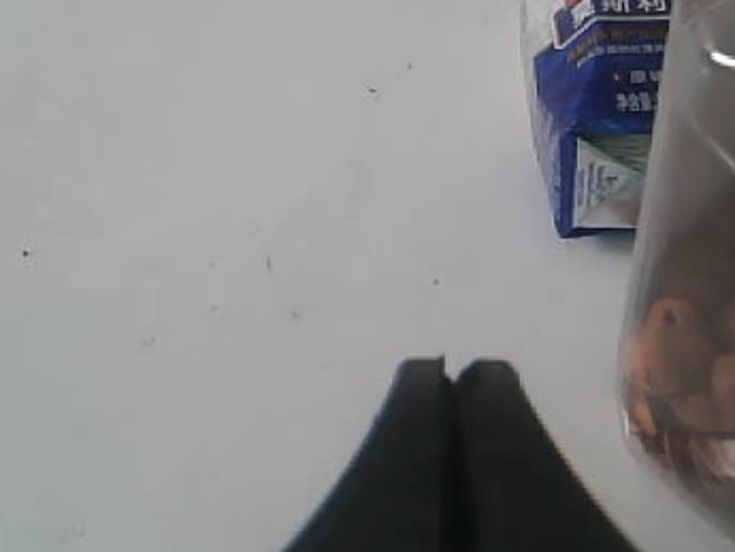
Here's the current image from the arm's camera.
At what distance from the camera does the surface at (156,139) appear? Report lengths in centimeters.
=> 31
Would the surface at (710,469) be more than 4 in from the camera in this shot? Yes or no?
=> yes
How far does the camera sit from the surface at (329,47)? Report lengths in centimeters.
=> 33
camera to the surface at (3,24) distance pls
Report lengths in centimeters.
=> 35
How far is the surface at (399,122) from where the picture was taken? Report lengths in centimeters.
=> 31
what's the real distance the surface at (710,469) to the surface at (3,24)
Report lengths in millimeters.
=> 264
